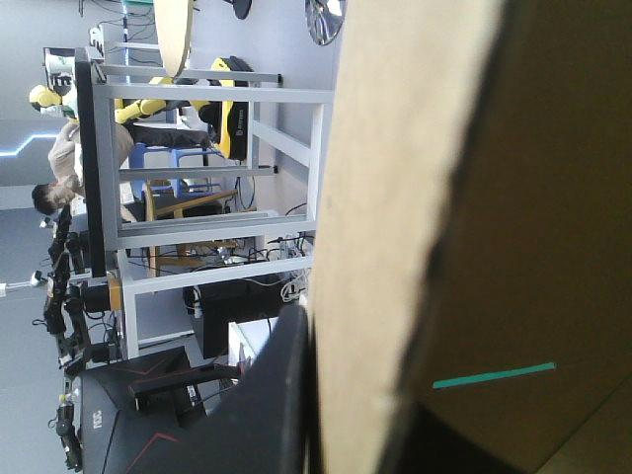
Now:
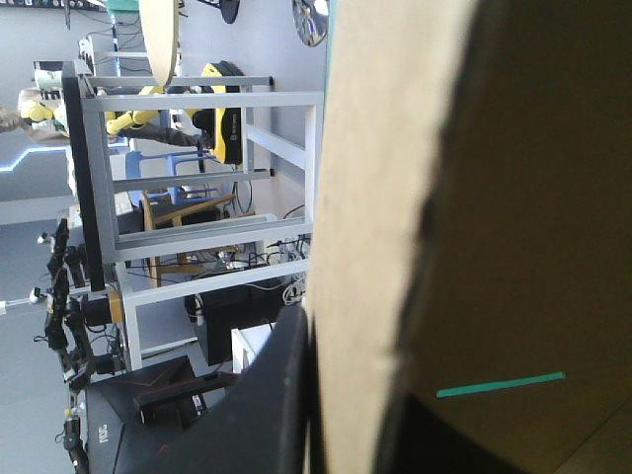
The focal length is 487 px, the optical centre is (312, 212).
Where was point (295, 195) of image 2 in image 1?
[298, 192]
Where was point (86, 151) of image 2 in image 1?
[94, 137]
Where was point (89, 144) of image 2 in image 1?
[97, 131]
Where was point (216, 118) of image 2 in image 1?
[223, 111]
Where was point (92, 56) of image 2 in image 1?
[102, 45]
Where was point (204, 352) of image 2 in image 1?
[200, 344]
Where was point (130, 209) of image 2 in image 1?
[132, 200]
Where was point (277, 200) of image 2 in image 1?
[280, 198]
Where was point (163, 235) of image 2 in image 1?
[164, 225]
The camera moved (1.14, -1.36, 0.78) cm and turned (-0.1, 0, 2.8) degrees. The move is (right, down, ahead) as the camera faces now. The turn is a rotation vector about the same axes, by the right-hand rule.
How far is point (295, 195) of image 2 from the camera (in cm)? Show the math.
Match in image 1: (298, 192)
Lens distortion: small
Corrected for the turn = (298, 192) rotated by (0.1, 0, -2.8) degrees = (297, 192)
Parallax in y = 192 - 195 = -3 px, too small to triangulate
Estimated depth ≈ 286.4 cm
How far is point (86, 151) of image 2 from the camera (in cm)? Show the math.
Match in image 1: (94, 137)
Lens distortion: small
Corrected for the turn = (94, 137) rotated by (0.1, 0, -2.8) degrees = (91, 147)
Parallax in x = 91 - 86 = 5 px, too small to triangulate
Estimated depth ≈ 164.4 cm
